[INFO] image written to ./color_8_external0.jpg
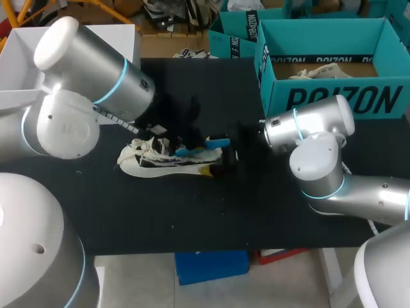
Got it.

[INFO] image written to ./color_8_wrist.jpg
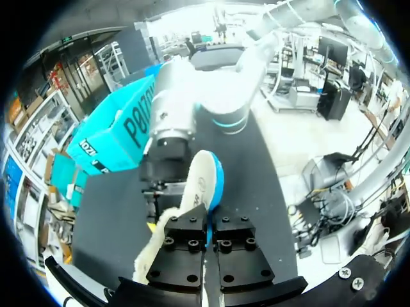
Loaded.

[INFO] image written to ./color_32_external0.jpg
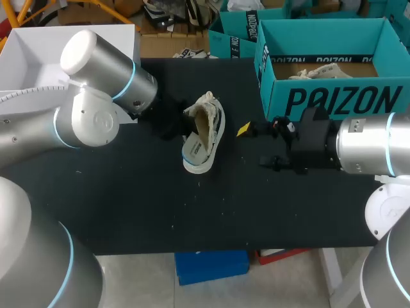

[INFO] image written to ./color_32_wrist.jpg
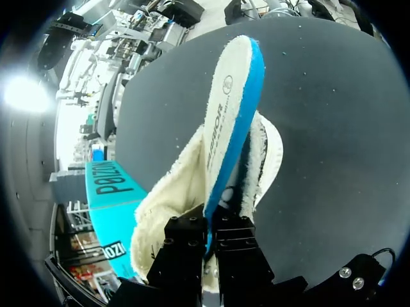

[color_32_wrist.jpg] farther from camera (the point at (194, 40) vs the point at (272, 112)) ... point at (194, 40)
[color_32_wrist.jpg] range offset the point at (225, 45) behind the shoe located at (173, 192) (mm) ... 50
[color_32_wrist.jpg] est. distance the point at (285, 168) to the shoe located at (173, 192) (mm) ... 110
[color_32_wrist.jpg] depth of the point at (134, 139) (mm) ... 356
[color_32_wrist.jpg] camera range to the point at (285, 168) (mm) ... 123
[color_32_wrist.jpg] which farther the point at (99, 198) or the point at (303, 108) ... point at (99, 198)
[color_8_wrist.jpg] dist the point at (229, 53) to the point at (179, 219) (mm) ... 1669
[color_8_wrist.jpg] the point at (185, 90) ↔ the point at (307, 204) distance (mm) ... 1021
